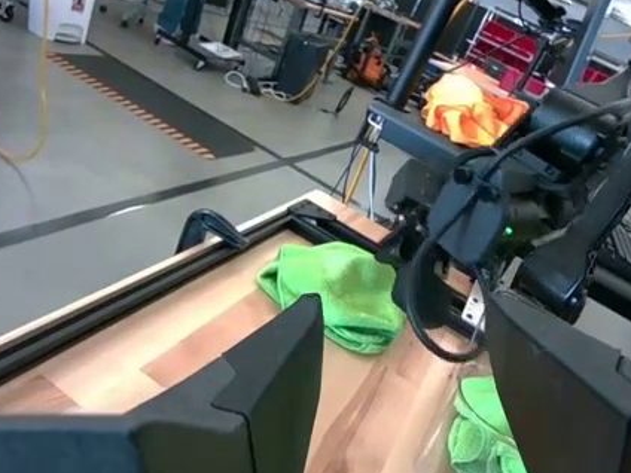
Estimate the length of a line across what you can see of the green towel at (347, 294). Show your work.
Physical span ~ 17.3 cm
Edges: (280, 251), (400, 329)
Span in the image = sqrt((400 - 280)**2 + (329 - 251)**2) = 143 px
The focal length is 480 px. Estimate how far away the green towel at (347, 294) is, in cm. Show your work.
Distance = focal length * physical span / span in the image = 480 * 17.3 / 143 = 58.1 cm
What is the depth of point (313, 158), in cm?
352.8
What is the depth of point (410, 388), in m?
0.527
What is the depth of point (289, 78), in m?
4.456
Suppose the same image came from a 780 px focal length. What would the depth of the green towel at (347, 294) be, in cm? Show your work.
Distance = focal length * physical span / span in the image = 780 * 17.3 / 143 = 94.4 cm
